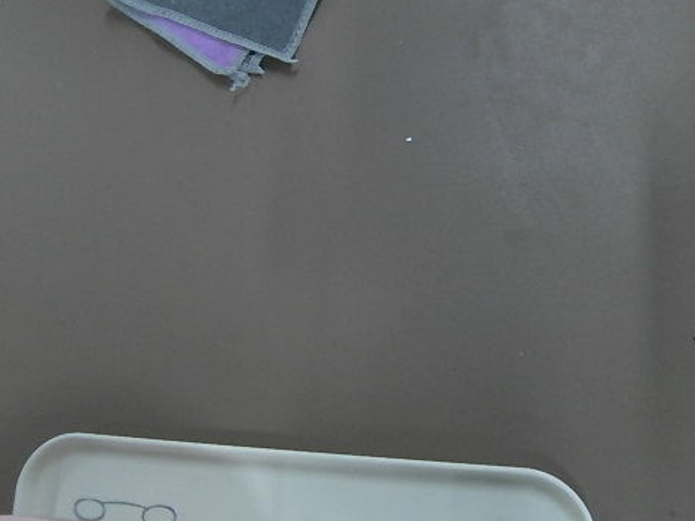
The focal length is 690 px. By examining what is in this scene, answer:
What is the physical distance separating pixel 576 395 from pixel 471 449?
6.0 cm

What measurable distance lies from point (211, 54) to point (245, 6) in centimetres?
3.5

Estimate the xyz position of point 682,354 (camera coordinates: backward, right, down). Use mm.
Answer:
(-337, 169, 47)

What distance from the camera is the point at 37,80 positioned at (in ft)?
1.466

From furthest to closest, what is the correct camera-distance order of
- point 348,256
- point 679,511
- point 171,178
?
1. point 171,178
2. point 348,256
3. point 679,511

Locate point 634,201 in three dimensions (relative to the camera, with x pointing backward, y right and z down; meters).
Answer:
(-0.357, 0.151, -0.031)

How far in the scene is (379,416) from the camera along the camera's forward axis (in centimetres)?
36.1

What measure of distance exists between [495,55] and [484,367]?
17.5 centimetres

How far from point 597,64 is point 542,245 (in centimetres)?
10.6

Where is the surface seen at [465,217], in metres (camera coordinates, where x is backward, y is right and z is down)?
(-0.374, 0.065, -0.024)

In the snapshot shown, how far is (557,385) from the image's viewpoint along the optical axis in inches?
13.63

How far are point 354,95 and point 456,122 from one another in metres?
0.062

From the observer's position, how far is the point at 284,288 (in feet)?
1.268

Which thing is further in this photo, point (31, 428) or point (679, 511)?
point (31, 428)

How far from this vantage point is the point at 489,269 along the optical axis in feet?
1.199

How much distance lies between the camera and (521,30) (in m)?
0.389

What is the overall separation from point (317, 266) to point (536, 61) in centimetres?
16.8

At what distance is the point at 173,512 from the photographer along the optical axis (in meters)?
0.371

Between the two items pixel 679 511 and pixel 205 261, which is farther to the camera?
pixel 205 261

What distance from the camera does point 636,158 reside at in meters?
0.362

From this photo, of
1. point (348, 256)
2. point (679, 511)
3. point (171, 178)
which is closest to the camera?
point (679, 511)

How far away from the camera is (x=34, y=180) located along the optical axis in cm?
43.3

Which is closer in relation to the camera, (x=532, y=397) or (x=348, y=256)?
(x=532, y=397)
